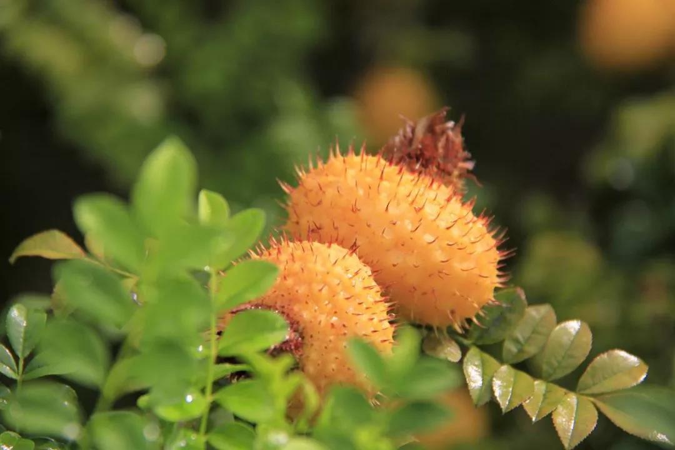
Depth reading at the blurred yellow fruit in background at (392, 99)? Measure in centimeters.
52.6
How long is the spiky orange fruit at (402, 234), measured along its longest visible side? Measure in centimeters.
3.7
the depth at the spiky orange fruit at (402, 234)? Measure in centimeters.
22.1
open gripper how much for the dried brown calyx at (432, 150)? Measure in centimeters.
1.2
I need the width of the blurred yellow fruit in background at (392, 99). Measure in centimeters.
3.0
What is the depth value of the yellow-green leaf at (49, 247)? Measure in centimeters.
22.6
